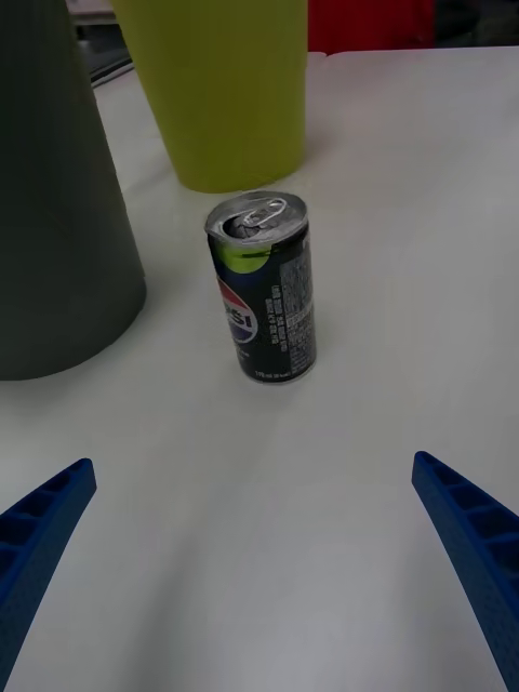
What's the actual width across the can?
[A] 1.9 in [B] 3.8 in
[A] 1.9 in
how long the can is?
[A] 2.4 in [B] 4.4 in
[B] 4.4 in
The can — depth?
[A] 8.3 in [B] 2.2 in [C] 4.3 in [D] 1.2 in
[A] 8.3 in
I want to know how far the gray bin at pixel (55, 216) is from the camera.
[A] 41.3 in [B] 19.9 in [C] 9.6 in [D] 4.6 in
[C] 9.6 in
